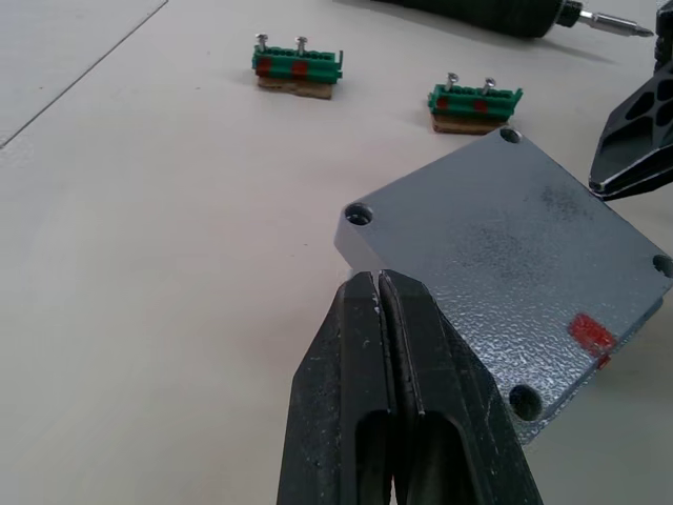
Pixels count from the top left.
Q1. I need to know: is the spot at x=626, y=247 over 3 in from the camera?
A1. yes

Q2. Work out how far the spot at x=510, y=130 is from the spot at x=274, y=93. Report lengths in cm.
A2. Close to 12.7 cm.

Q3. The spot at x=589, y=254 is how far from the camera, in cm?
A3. The depth is 11.9 cm.

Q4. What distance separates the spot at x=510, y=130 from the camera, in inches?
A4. Its depth is about 5.6 in.

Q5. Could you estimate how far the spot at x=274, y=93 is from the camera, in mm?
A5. It's roughly 218 mm from the lens.

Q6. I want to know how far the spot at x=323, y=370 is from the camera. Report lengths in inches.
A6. Close to 2.6 in.

